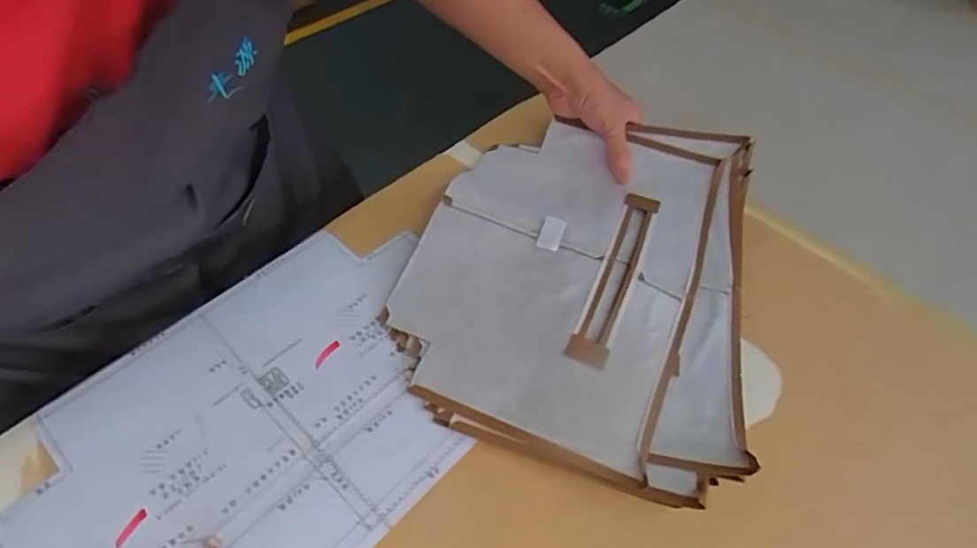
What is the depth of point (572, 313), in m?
0.466
